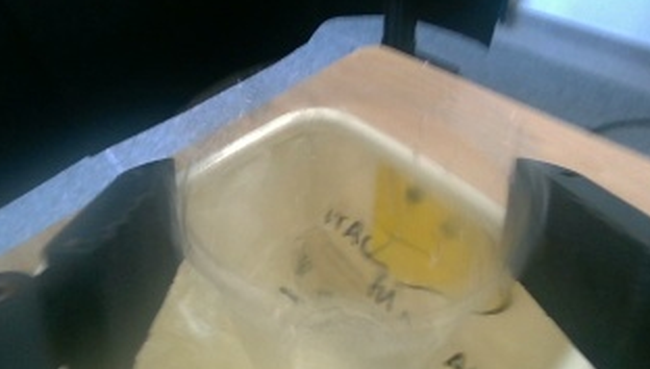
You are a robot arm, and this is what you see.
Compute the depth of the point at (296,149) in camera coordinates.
The point at (296,149) sits about 23.1 cm away.
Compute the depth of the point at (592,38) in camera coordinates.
The point at (592,38) sits about 159.3 cm away.
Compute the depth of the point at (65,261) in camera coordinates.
The point at (65,261) sits about 6.2 cm away.
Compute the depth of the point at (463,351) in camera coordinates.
The point at (463,351) sits about 27.8 cm away.
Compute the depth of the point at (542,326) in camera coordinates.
The point at (542,326) sits about 28.5 cm away.
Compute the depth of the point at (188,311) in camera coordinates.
The point at (188,311) sits about 30.6 cm away.
